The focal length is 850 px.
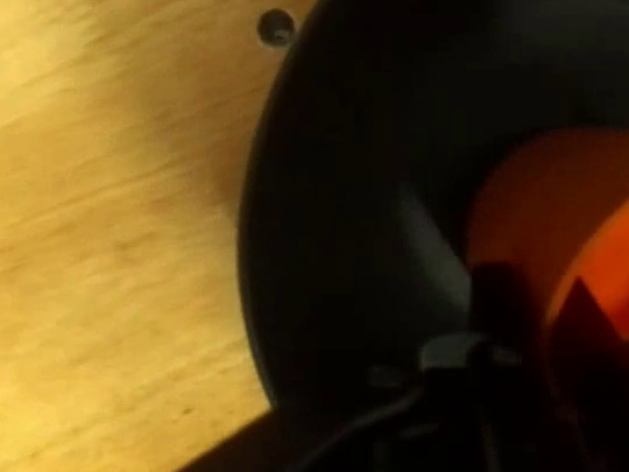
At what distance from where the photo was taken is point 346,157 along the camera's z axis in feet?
0.679

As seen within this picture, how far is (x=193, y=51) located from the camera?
0.727ft

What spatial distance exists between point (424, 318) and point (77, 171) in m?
0.101

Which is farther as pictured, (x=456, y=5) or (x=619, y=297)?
(x=619, y=297)

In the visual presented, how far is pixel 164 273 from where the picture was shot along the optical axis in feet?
0.791

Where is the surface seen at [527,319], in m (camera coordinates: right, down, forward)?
(0.036, 0.014, 0.141)

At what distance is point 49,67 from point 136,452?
4.51 inches

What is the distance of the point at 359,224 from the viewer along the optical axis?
0.216 metres

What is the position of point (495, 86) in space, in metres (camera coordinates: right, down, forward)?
(0.047, -0.039, 0.220)

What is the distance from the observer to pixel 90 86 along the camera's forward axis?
0.734ft

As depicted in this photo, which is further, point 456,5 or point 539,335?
point 456,5

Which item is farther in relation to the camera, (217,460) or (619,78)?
(619,78)

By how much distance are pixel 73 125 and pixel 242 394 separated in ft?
0.297

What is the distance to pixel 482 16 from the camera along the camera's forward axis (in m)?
0.209

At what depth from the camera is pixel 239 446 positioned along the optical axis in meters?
0.106

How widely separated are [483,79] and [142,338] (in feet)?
0.391

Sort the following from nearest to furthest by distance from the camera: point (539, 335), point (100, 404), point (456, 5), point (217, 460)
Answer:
point (217, 460) < point (539, 335) < point (456, 5) < point (100, 404)

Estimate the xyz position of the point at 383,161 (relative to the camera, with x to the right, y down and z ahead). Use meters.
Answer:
(0.018, -0.019, 0.217)

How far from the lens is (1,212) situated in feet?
0.766

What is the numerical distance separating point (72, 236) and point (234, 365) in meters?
0.058

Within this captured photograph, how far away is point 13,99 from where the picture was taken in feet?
0.735

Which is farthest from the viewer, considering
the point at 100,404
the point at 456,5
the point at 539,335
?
the point at 100,404

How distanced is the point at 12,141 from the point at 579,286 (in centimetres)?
15.1
